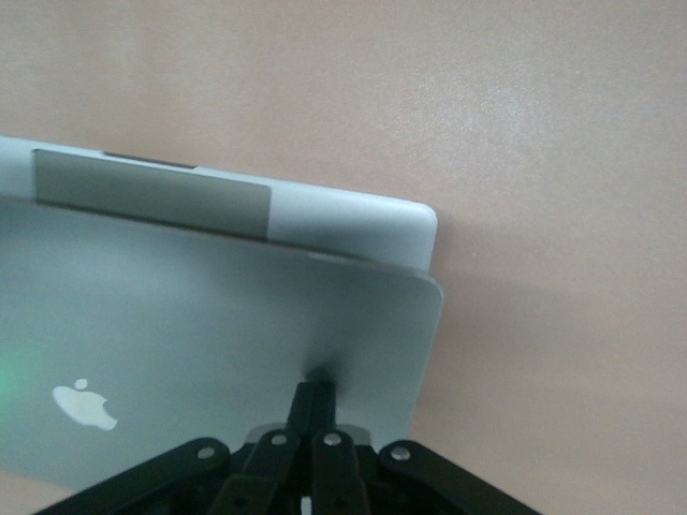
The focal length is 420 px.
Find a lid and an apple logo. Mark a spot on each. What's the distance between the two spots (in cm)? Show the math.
Lid: pixel (215, 333), depth ≈ 19.3 cm
Apple logo: pixel (84, 403), depth ≈ 22.0 cm
Gap across the image ≈ 9.0 cm
Depth gap = 22.0 - 19.3 = 2.7 cm
Distance = √(gap across the image² + depth gap²) = √(9.0² + 2.7²) = 9.4 cm
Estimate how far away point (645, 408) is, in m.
0.213
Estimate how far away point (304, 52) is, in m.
0.203
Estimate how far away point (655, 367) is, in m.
0.208
